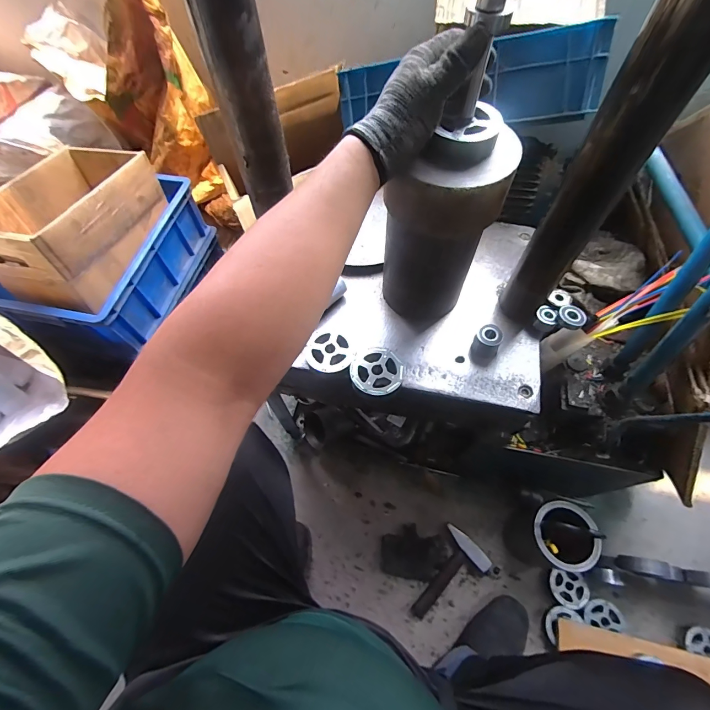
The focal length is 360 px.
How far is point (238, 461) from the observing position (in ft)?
1.456

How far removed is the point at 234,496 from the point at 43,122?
1.234 metres

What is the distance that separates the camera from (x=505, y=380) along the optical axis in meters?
0.537

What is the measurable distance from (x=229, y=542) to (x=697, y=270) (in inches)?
26.64

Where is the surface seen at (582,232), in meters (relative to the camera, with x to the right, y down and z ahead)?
(0.278, -0.149, 0.436)

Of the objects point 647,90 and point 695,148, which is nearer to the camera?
point 647,90

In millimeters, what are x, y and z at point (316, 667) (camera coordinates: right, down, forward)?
(-35, 281, 320)

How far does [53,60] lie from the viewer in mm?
831

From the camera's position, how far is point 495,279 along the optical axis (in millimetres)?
629

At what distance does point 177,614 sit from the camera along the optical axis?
36.8 cm

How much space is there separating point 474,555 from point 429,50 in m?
0.868

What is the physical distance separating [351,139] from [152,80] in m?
0.875

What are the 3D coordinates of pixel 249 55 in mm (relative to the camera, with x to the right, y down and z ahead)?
(-104, -297, 354)

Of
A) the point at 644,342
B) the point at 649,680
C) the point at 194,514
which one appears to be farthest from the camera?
the point at 644,342

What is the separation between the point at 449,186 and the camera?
36.8 centimetres

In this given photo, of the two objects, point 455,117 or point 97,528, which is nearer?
point 97,528

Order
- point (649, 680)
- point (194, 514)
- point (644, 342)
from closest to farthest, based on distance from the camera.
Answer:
point (194, 514)
point (649, 680)
point (644, 342)

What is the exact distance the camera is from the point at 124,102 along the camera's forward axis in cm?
88.1

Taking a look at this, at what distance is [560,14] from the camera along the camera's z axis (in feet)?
1.801

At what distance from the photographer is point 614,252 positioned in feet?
2.571

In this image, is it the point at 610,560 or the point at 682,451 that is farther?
the point at 610,560

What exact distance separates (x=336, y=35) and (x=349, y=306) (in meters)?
0.689

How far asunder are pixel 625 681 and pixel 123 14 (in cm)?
134.8
